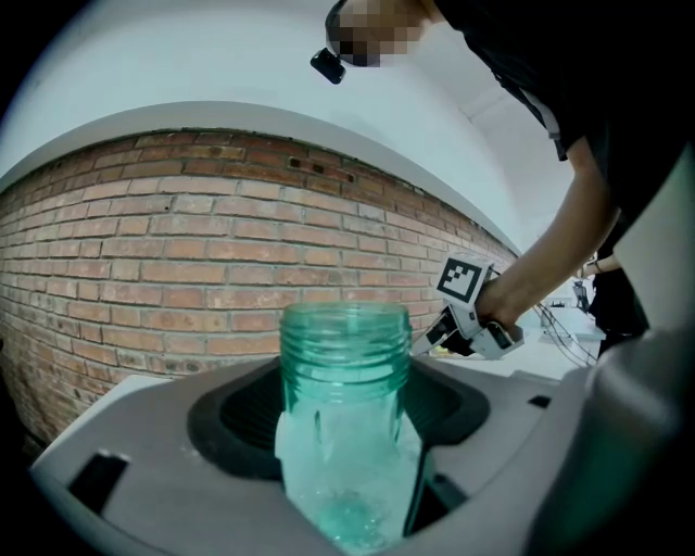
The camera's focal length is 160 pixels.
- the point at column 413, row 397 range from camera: 71 mm.
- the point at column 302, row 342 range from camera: 66 mm.
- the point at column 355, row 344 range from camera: 64 mm.
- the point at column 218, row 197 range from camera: 341 mm.
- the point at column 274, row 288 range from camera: 402 mm.
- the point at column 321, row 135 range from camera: 381 mm.
